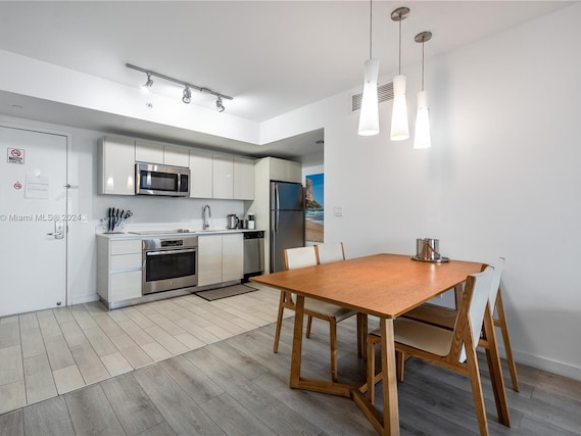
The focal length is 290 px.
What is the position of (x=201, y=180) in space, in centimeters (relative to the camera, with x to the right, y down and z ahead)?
(-136, -58, 432)

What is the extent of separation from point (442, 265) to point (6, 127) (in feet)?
14.9

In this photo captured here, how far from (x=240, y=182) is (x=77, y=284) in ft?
8.80

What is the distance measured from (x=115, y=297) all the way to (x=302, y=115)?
3.23 metres

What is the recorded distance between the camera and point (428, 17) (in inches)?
85.7

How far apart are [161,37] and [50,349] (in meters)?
2.75

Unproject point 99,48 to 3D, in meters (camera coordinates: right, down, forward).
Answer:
(-1.65, -1.46, 2.40)

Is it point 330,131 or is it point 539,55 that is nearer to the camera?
point 539,55

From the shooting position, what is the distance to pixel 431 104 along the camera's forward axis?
8.95 feet

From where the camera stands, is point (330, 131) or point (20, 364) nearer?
point (20, 364)

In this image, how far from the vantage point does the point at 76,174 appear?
11.4 feet

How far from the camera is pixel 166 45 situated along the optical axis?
240cm

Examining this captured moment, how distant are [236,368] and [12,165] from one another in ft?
10.9

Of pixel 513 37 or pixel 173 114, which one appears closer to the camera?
pixel 513 37

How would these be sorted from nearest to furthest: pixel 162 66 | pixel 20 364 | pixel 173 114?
pixel 20 364 < pixel 162 66 < pixel 173 114

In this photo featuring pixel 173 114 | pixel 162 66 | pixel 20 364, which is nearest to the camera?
pixel 20 364

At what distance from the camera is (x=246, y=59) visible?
2673mm

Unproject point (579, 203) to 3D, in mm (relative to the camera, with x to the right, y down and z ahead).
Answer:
(1979, -98, 2076)

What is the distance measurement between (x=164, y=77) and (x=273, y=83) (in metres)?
1.14

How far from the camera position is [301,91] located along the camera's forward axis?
338 cm

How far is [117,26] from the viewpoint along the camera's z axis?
83.8 inches

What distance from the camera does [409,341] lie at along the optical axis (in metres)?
1.55

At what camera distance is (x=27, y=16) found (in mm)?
2009
